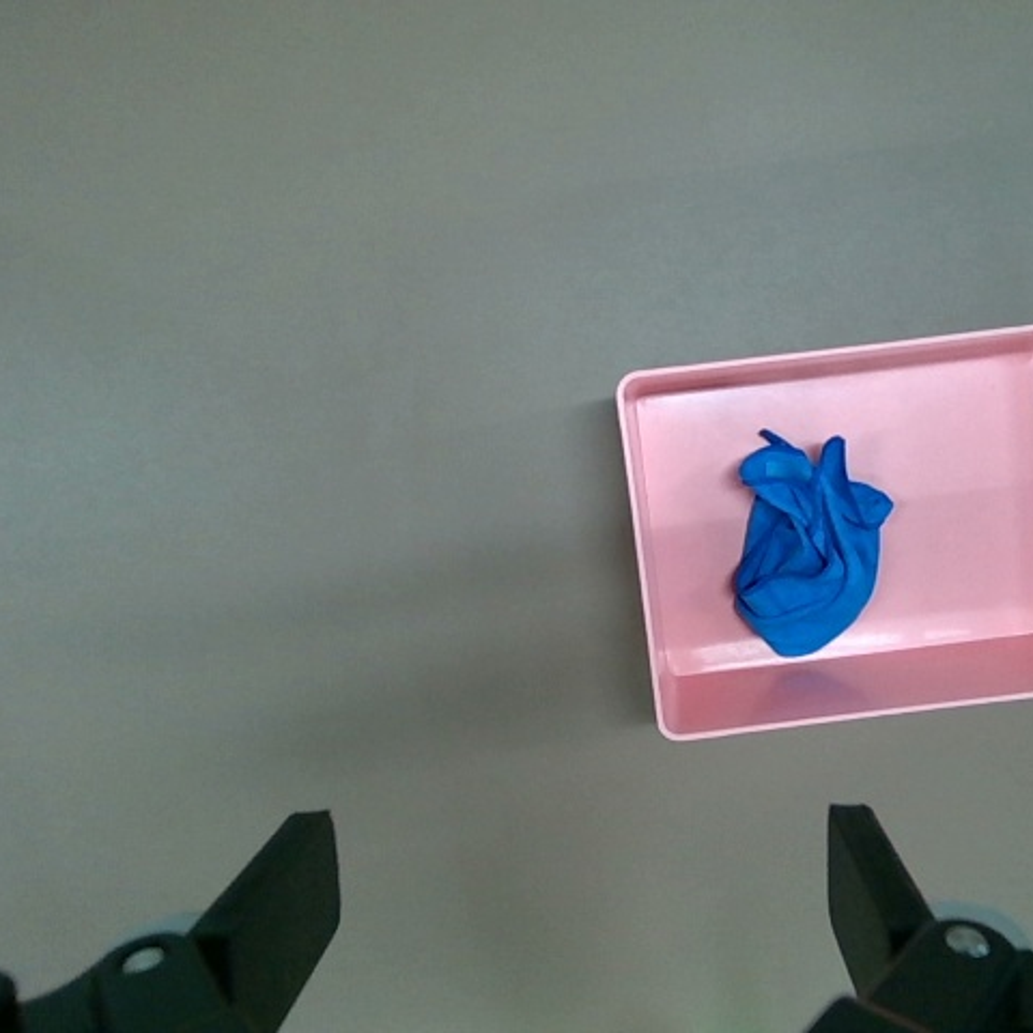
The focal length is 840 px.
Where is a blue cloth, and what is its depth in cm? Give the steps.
Location: (812, 547)
Endpoints: (807, 652), (818, 463)
Size in the image = √((818 - 807)² + (652 - 463)²) = 189 px
Actual size ≈ 14.3 cm
Depth = focal length · actual size / size in the image = 840 · 14.3 / 189 = 63.6 cm
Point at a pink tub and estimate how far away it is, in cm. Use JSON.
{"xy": [993, 431], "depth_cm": 61.6}
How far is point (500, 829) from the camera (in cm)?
65.9
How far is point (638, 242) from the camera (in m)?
0.599
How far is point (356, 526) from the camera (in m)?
0.626
